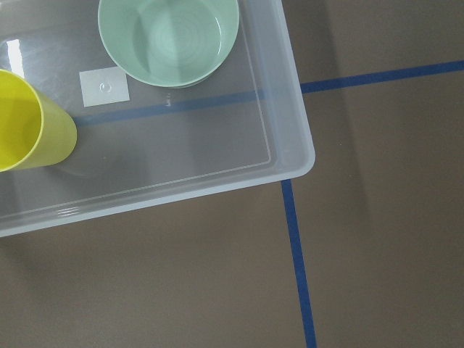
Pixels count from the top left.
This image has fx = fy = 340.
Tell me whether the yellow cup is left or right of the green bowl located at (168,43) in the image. left
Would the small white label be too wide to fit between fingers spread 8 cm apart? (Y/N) N
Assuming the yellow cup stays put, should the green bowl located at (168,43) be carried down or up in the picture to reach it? down
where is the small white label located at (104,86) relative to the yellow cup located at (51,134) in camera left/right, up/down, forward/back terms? right by 1.7 cm; up by 5.4 cm; forward by 6.4 cm
